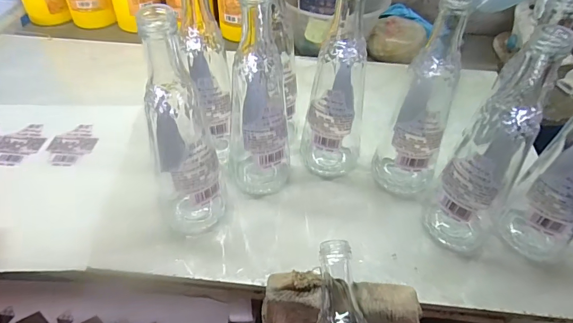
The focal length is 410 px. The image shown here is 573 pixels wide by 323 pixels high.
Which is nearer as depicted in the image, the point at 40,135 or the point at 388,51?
the point at 40,135

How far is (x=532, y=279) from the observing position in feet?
1.296

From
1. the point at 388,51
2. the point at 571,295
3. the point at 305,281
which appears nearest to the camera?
the point at 305,281

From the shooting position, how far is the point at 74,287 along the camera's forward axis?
1.525 ft

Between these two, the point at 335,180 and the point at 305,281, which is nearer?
the point at 305,281

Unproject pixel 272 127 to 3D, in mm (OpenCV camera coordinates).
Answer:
(-13, -33, 389)

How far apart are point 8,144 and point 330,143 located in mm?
389

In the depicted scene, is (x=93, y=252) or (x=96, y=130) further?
(x=96, y=130)

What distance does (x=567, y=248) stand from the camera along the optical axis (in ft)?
1.321

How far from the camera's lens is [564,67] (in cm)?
60.9

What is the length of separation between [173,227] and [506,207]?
1.093 feet

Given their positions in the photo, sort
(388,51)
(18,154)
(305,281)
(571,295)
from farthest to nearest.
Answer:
(388,51) → (18,154) → (571,295) → (305,281)

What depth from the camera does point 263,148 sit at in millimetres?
400

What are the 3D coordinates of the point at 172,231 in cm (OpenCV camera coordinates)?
(-11.4, 7.0, 41.0)

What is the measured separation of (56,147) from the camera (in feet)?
1.615

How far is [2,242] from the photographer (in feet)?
1.283

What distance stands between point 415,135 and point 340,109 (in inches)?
3.02

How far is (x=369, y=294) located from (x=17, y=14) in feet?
2.564

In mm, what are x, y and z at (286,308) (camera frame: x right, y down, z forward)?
(0, 121, 339)

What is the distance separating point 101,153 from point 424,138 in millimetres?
366

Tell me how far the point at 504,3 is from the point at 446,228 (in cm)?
37.0

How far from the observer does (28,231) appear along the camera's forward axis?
404 millimetres

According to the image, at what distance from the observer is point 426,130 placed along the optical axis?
1.283 ft
